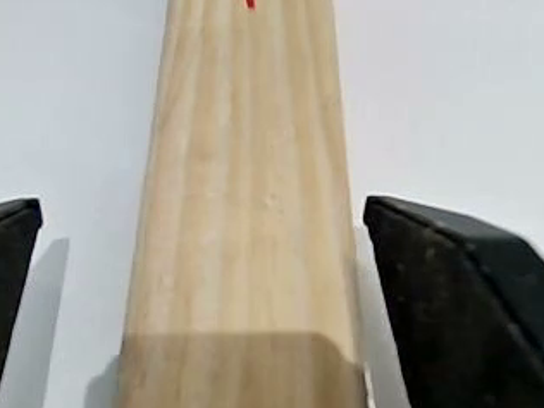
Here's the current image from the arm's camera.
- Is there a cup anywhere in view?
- No, there isn't.
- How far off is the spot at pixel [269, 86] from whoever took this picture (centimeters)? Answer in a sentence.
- That's 11 cm.
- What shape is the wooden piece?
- Long, straight and flat-faced
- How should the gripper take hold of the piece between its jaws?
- Center the jaws on it and close them evenly against its two long sides.
